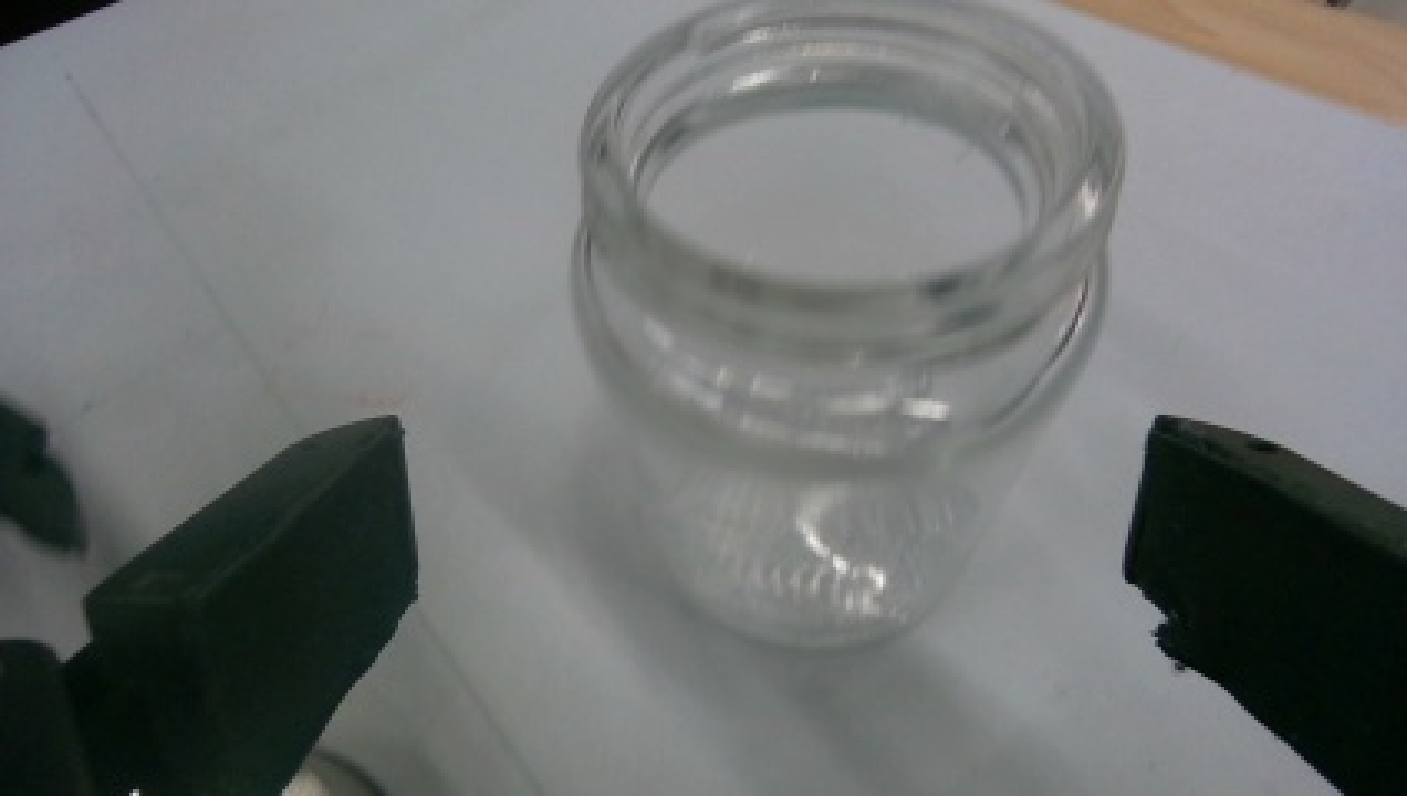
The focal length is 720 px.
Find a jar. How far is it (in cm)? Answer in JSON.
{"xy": [841, 353], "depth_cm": 19.0}
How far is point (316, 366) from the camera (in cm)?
20.2
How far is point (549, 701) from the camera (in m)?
0.146
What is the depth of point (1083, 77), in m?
0.244
